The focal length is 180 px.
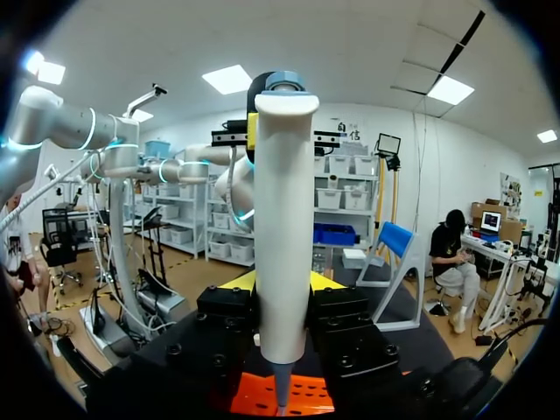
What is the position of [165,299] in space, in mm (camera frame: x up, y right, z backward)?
(-663, -820, -965)

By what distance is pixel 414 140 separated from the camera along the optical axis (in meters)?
2.28

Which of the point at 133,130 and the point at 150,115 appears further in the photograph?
the point at 150,115

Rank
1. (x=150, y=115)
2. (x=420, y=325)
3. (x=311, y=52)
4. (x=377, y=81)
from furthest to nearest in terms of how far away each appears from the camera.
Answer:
1. (x=150, y=115)
2. (x=377, y=81)
3. (x=311, y=52)
4. (x=420, y=325)

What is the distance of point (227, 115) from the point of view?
3.07 metres

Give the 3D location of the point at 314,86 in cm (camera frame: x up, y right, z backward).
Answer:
(166.8, 43.5, -220.1)

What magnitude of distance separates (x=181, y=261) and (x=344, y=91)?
353.2cm

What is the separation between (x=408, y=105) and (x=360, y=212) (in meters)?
1.97

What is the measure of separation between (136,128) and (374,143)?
283.7 cm

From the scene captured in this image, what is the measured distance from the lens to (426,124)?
2.20 metres

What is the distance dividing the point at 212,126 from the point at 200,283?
2.77 metres

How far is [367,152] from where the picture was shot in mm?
2480

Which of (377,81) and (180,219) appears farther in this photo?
(180,219)

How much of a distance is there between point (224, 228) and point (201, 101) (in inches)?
88.22

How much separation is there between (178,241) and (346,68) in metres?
3.65

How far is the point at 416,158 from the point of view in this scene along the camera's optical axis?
228.4cm

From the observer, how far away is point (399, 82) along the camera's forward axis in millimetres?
1649

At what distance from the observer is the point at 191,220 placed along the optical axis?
10.371ft

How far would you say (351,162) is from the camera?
85.58 inches

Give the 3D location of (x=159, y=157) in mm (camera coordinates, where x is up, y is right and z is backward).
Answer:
(934, -2496, -3029)

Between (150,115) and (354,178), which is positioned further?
(150,115)

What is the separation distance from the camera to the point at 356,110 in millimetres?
2499

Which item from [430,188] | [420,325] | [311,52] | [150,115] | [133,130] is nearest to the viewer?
[420,325]
